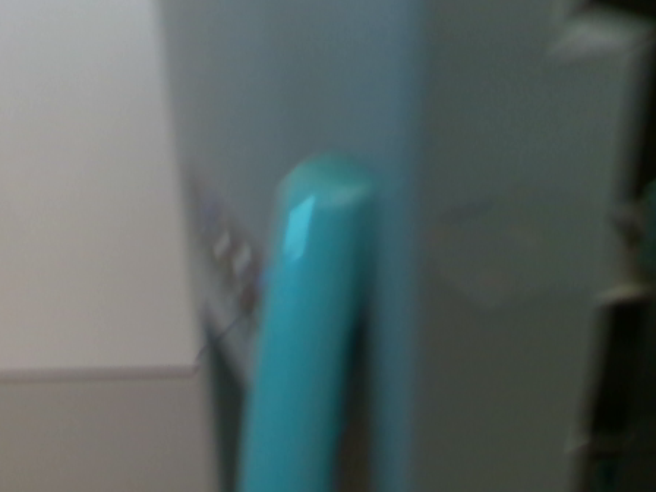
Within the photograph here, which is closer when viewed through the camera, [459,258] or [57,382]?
[459,258]

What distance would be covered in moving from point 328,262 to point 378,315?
0.014 meters

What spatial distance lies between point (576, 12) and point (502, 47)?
0.015 metres

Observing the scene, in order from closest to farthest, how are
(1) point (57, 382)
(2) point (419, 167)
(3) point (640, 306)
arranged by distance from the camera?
(2) point (419, 167) < (3) point (640, 306) < (1) point (57, 382)

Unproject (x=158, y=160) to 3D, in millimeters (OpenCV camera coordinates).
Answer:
(-91, -46, 485)

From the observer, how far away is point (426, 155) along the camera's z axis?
151 millimetres

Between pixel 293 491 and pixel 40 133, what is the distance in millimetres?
332

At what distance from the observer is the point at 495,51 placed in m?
0.147

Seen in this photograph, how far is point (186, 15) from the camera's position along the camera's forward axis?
282mm

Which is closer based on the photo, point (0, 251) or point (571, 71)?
point (571, 71)

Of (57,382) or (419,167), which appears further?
(57,382)

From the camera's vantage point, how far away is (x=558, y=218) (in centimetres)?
16.8

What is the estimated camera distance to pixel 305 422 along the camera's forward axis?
184 millimetres

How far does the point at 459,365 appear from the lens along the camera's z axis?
0.175 metres

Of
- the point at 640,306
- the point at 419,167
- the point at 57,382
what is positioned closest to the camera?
the point at 419,167

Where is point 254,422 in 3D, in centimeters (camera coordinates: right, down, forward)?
(-1.6, 3.8, 19.1)

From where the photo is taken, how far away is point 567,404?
0.194m

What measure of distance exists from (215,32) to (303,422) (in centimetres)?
12.1

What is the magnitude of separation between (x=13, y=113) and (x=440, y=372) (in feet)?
1.164

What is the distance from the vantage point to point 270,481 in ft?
0.628

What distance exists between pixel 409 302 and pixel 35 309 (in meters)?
0.396

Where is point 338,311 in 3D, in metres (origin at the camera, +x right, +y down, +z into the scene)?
(0.002, 0.013, 0.173)

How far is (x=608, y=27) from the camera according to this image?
0.160 metres
